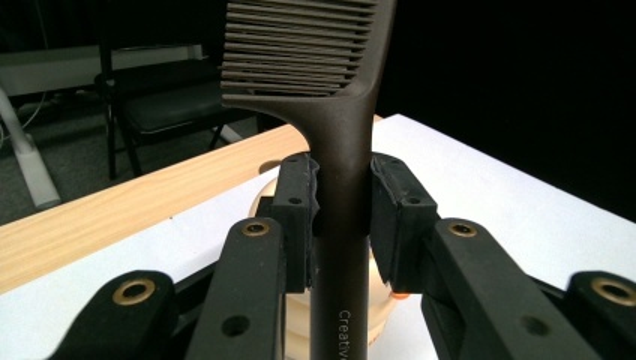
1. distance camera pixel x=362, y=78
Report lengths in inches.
Close to 4.0 inches.
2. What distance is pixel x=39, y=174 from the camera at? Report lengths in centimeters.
Somewhere near 118.1 centimeters.
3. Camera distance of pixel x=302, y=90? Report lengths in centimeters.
Pixel x=302, y=90 sits about 10.0 centimeters away.
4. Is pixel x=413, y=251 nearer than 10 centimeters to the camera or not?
yes
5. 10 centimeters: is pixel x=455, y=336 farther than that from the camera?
no
